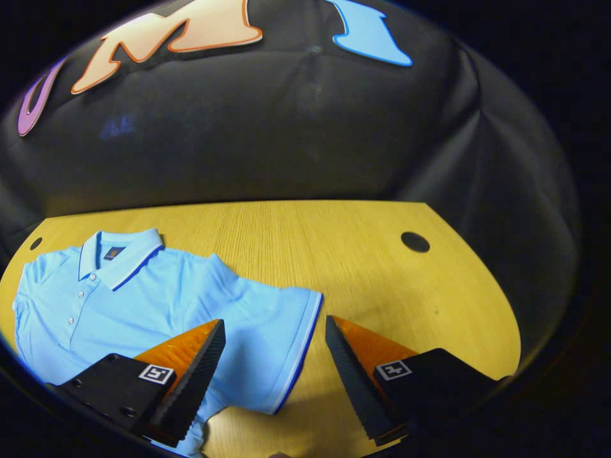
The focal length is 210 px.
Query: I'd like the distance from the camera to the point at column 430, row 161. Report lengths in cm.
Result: Measured from the camera, the point at column 430, row 161 is 38.2 centimeters away.
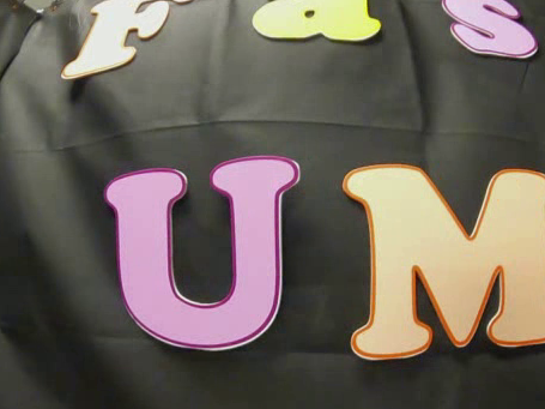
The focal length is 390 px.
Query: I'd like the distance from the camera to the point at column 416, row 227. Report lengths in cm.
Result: Measured from the camera, the point at column 416, row 227 is 47.7 centimeters away.
